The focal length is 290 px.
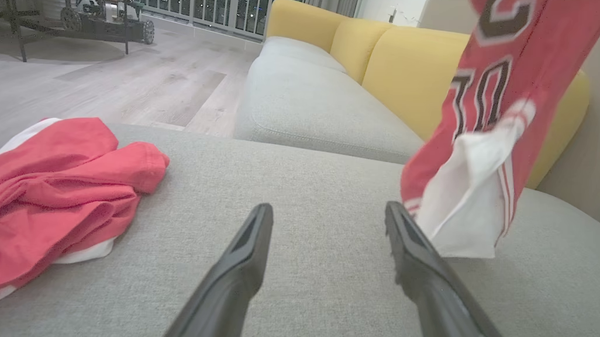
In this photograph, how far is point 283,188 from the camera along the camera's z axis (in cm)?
36.8

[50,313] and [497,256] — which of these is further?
[497,256]

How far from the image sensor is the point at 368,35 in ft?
5.605

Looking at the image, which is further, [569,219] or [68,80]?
[68,80]

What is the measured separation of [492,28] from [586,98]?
2.537 ft

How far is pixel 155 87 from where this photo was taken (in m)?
1.703

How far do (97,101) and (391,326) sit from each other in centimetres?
157.5

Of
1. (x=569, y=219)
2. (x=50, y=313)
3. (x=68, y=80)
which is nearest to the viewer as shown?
(x=50, y=313)

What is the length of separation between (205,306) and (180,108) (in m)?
1.599

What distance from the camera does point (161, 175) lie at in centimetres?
31.1

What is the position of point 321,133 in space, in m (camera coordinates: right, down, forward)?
(0.052, -0.086, 0.694)

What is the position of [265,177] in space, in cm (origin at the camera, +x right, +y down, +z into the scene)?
(-4.6, 1.2, 38.4)

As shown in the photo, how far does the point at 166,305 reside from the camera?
0.710ft

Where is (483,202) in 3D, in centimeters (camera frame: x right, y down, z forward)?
(15.6, 3.0, 22.9)

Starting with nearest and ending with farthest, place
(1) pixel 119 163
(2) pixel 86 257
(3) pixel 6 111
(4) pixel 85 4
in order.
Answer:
1. (2) pixel 86 257
2. (1) pixel 119 163
3. (3) pixel 6 111
4. (4) pixel 85 4

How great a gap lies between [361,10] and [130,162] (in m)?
3.320

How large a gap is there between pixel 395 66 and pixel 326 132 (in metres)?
0.756

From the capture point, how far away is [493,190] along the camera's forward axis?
0.748ft

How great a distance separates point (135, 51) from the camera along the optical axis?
2274 mm

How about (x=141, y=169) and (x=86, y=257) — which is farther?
(x=141, y=169)

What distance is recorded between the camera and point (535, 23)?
0.556 feet

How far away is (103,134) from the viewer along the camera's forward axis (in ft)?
1.075

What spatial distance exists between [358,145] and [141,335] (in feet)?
1.940
